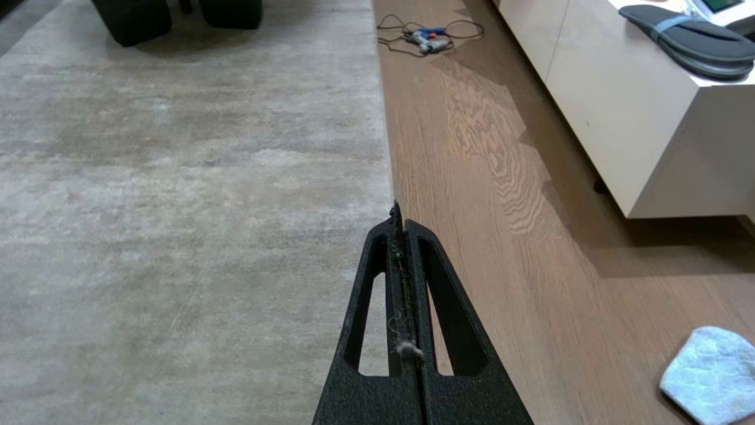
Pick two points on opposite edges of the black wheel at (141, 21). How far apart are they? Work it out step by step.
Actual span ≈ 23.5 cm
Edges: (103, 21), (171, 21)
Apparent span = 171 - 103 = 68 px
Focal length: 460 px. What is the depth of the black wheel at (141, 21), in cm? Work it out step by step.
Depth = focal length * actual span / apparent span = 460 * 23.5 / 68 = 159.0 cm
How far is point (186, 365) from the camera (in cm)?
84.0
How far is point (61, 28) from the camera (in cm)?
182.1
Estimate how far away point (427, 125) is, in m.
1.36
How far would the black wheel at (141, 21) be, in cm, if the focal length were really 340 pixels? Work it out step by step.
Depth = focal length * actual span / apparent span = 340 * 23.5 / 68 = 117.5 cm
